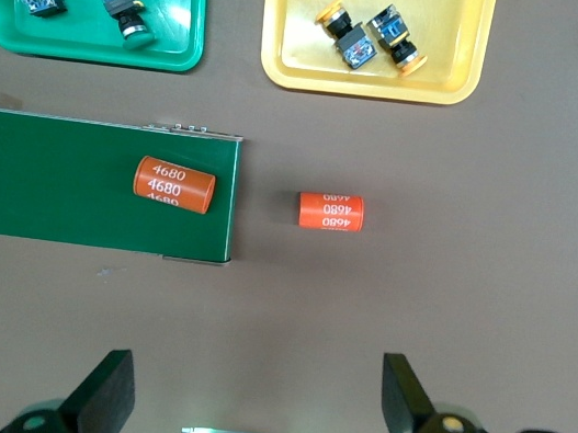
<question>Estimate the camera-relative 3D coordinates of the orange printed cylinder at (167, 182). Units: centimetres. Axes: x right, y down, z forward.</question>
<answer>(-14.0, -3.0, 48.3)</answer>
